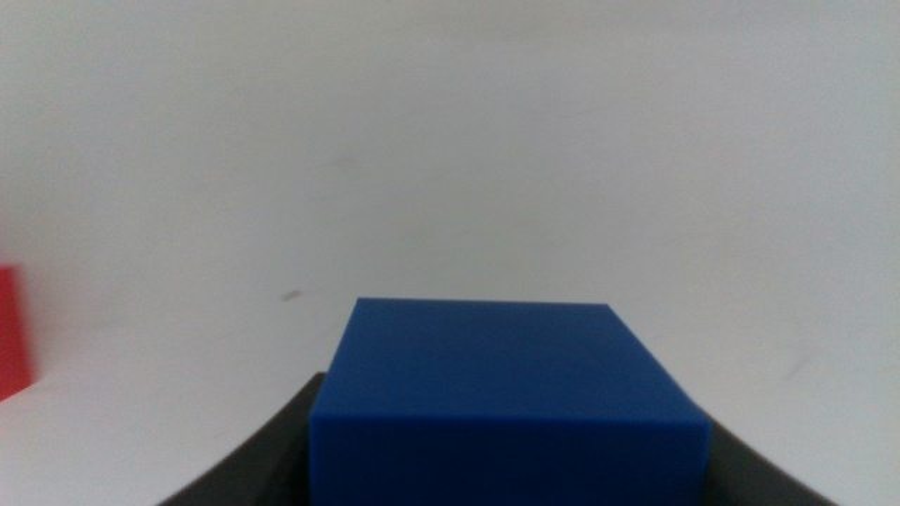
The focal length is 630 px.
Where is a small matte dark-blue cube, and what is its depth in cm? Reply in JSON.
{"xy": [498, 402], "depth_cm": 9.1}
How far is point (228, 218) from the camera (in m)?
0.26
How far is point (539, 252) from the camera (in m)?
0.26
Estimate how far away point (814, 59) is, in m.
0.26
